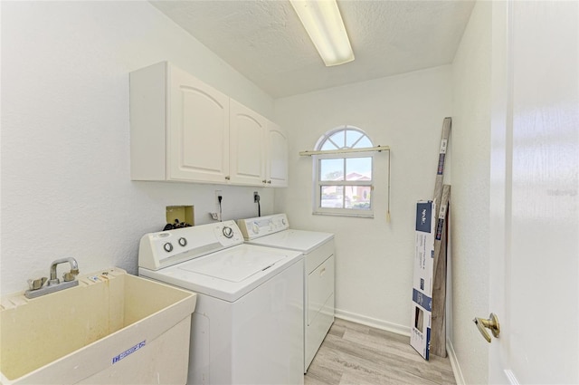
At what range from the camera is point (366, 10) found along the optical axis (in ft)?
4.80

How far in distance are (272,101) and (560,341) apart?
9.68 feet

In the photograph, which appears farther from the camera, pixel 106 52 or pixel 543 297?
pixel 106 52

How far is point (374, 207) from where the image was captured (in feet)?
7.78

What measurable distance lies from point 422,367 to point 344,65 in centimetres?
267

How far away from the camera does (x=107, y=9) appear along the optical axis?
1275mm

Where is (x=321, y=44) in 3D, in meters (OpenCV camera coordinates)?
(0.25, -1.14, 1.72)

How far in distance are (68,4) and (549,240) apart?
6.72 ft

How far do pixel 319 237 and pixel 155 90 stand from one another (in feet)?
5.72

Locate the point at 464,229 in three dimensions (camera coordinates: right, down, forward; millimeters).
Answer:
(1255, 266, 1604)

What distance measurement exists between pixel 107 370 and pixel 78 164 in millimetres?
983

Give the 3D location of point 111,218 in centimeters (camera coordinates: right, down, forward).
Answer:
(-103, 15, 130)

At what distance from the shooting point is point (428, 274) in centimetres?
195

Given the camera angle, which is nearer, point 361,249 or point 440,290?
point 440,290

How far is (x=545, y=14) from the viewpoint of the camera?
463 mm

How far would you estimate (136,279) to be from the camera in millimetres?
1225

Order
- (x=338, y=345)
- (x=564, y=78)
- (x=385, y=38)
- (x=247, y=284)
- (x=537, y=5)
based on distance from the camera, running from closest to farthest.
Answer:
(x=564, y=78), (x=537, y=5), (x=247, y=284), (x=385, y=38), (x=338, y=345)

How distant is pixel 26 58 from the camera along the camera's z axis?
3.28 feet

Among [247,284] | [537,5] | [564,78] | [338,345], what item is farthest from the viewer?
[338,345]

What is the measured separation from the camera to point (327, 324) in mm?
2184

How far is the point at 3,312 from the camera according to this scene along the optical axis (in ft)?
2.77

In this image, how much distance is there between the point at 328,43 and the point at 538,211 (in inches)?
68.8
